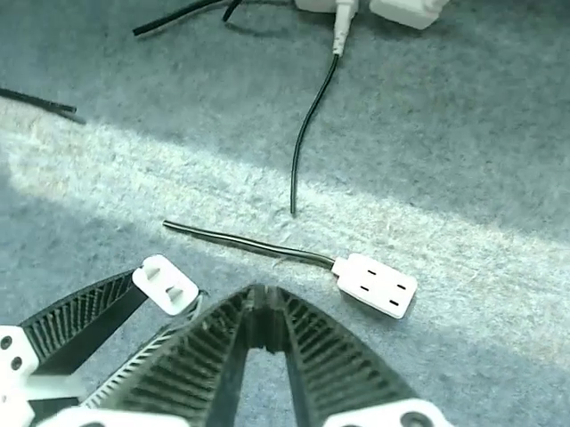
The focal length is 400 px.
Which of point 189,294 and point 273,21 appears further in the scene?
point 273,21

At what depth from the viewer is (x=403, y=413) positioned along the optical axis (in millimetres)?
78

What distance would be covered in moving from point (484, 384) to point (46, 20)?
0.424m

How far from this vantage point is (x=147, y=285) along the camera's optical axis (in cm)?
15.6

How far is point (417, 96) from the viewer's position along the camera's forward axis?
29.6cm

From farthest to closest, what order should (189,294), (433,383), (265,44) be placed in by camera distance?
(265,44) → (433,383) → (189,294)

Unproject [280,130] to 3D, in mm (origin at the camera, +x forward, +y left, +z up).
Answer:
(298, 11, 63)

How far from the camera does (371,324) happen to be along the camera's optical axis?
27.9 cm

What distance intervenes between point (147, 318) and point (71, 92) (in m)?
0.181

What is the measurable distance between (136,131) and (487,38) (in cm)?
27.0

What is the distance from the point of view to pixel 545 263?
28.0 cm

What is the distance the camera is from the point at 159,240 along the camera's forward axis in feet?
0.957

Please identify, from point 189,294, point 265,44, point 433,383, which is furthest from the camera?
point 265,44

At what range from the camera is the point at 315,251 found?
287 mm

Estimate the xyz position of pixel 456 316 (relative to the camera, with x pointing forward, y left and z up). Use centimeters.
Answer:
(27.9, -11.2, -7.0)

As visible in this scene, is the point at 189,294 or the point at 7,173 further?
the point at 7,173

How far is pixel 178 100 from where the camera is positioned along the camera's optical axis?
0.304 m

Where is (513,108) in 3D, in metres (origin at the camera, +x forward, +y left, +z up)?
(0.291, -0.158, 0.077)

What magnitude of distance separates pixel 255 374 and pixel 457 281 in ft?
0.509

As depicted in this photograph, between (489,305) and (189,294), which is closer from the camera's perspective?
(189,294)

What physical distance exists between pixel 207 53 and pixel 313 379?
0.924 ft

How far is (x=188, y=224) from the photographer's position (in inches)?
11.52

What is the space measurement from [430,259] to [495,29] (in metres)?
0.177
